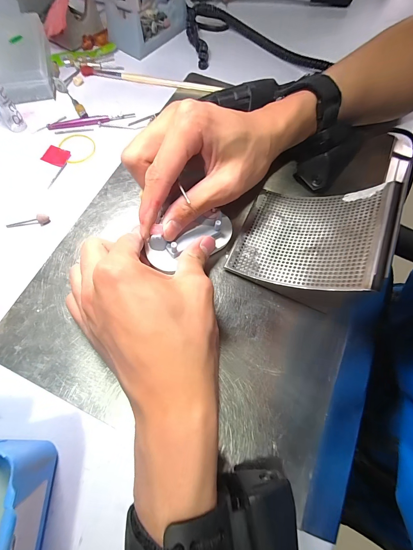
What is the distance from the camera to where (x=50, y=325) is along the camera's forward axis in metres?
0.197

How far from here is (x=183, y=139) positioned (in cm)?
17.6

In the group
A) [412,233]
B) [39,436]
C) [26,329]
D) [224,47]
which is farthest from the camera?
[412,233]

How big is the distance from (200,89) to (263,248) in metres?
0.235

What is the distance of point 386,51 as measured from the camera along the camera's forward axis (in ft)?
0.813

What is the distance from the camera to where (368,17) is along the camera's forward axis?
44.1 centimetres

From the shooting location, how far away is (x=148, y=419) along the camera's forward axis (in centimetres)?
12.8

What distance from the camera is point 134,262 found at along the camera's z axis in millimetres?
149

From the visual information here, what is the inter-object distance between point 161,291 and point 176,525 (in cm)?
10.9

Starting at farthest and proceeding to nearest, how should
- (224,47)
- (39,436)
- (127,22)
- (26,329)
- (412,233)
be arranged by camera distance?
1. (412,233)
2. (224,47)
3. (127,22)
4. (26,329)
5. (39,436)

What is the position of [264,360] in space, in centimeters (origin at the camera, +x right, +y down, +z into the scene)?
(4.6, 6.9, 19.9)

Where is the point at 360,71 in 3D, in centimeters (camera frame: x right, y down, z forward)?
(13.5, -17.9, 23.8)

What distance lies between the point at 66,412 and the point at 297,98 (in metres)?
0.311

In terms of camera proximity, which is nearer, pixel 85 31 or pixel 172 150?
pixel 172 150

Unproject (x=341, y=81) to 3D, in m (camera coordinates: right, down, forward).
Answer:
(0.118, -0.169, 0.235)

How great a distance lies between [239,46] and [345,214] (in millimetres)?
343

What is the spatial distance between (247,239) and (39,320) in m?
0.192

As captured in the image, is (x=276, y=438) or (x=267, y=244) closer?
(x=276, y=438)

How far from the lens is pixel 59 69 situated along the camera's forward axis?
329mm

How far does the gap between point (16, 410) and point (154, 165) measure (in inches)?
8.10

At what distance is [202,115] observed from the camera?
0.174 metres

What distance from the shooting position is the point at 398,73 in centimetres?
25.2

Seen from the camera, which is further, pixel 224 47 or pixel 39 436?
pixel 224 47
